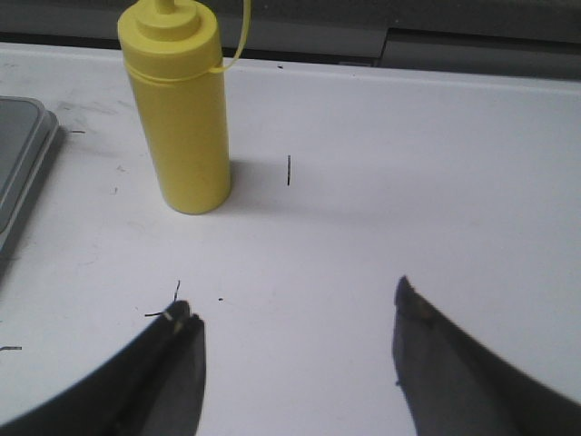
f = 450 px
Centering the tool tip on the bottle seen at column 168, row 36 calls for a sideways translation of 2.9 in left.
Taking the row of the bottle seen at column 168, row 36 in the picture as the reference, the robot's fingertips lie below it.
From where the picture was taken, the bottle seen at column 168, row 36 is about 10.3 in away.
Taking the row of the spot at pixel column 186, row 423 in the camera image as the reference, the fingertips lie above it.
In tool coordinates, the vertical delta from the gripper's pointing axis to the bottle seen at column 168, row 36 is 2.8 in up.
